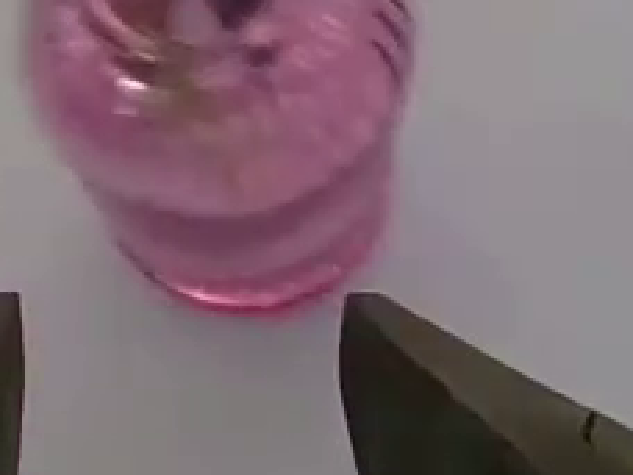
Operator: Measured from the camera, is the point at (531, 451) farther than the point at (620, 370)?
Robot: No.
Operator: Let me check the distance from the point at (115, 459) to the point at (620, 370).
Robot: 0.111m.
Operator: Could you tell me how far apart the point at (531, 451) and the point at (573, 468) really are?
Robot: 0.003m.
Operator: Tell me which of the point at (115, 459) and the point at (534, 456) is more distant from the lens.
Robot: The point at (115, 459).
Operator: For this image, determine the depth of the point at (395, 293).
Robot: 0.216m.
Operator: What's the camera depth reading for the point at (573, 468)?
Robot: 0.072m.
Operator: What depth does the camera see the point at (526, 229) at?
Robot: 0.220m.
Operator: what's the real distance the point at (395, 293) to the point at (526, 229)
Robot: 0.033m.
